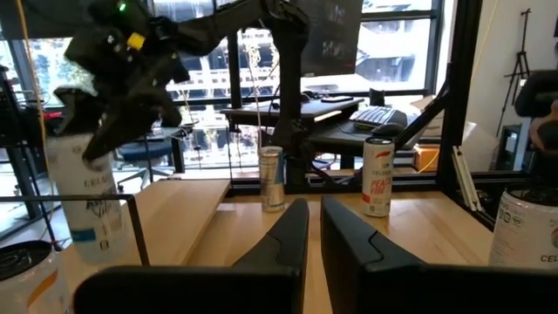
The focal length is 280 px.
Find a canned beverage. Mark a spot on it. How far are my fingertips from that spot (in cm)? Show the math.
Where the fingertips would meet: pixel (307, 209), depth ~ 11.0 cm
Canned beverage: pixel (272, 170), depth ~ 58.0 cm
Ahead = object depth - fingertip depth = 58.0 - 11.0 = 47.0 cm
Right of the fingertips ~ -2.9 cm
Down from the fingertips ~ 0.3 cm
Total distance = sqrt(ahead**2 + right**2 + down**2) = sqrt(47.0**2 + (-2.9)**2 + 0.3**2) = 47.1 cm
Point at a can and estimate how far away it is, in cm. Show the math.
Position in the image: (378, 145)
Opposite edges: (375, 215), (379, 137)
Size in the image = sqrt((379 - 375)**2 + (215 - 137)**2) = 78 px
True size ~ 15.5 cm
Depth = focal length * true size / size in the image = 280 * 15.5 / 78 = 55.6 cm
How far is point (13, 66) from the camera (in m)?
2.769
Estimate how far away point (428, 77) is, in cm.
331.2
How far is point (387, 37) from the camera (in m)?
3.240
